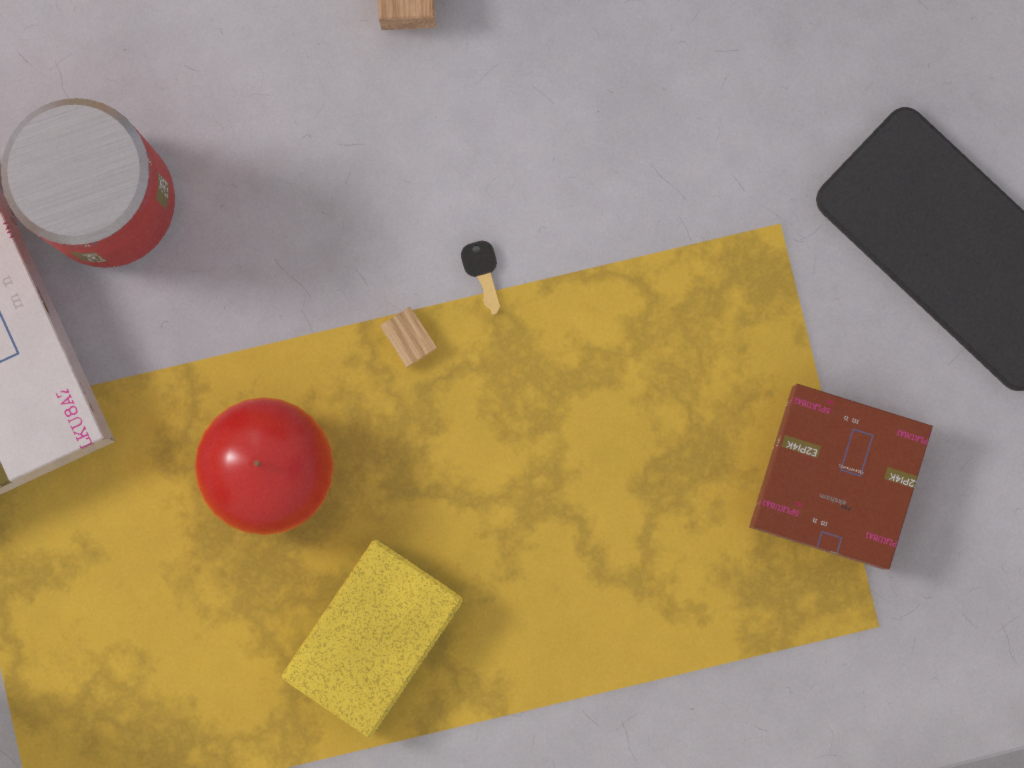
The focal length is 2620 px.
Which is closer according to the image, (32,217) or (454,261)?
(32,217)

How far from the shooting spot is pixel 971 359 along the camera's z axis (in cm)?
140.9

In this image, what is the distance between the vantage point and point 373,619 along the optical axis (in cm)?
137.2

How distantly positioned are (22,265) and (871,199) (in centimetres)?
45.2

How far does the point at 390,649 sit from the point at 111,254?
0.252 m

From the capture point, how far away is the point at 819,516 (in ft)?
4.512

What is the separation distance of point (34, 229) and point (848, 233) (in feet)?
1.413

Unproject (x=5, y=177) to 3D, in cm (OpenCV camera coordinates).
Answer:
(-25.3, -10.3, 130.7)

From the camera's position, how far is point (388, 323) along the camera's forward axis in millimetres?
1400

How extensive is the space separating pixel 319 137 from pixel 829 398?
1.012 feet

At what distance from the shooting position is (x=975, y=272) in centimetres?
140.4

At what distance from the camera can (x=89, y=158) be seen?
4.286ft

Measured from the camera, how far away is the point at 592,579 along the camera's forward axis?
4.595 feet

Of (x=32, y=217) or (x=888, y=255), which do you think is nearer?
(x=32, y=217)

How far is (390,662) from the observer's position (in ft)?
4.497

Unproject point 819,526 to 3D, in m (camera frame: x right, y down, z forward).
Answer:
(0.161, 0.075, 1.375)
